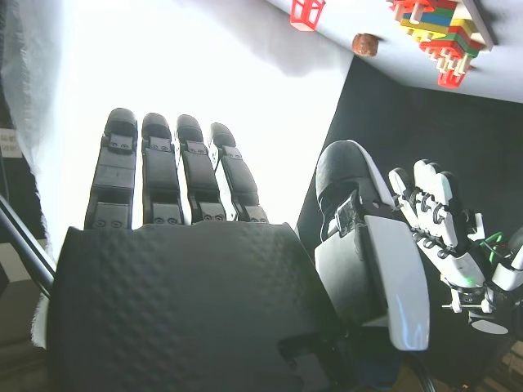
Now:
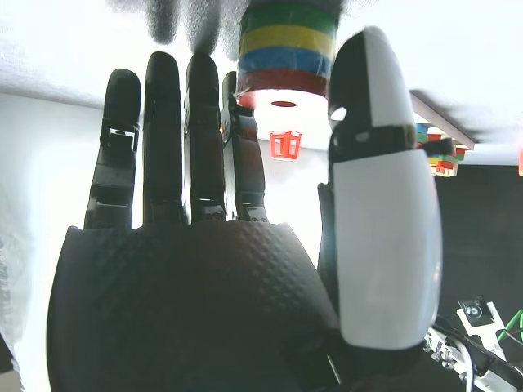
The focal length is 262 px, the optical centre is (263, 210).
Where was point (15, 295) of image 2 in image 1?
[35, 102]
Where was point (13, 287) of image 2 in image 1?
[34, 94]
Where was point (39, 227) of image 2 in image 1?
[60, 39]
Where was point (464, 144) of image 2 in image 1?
[482, 34]
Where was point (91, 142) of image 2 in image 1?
out of view
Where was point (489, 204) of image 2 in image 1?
[493, 141]
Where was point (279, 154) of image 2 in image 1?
[299, 19]
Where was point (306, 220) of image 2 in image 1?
[311, 119]
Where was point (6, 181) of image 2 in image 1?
out of view
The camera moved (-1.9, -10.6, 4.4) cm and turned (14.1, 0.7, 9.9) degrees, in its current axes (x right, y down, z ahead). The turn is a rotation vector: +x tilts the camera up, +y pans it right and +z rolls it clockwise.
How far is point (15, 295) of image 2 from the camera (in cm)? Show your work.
Same point in image 1: (35, 102)
Lens distortion: too large to triangulate
Depth ≈ 28.6 cm
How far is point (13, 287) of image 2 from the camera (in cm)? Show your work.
Same point in image 1: (34, 94)
Lens distortion: too large to triangulate
Depth ≈ 28.3 cm
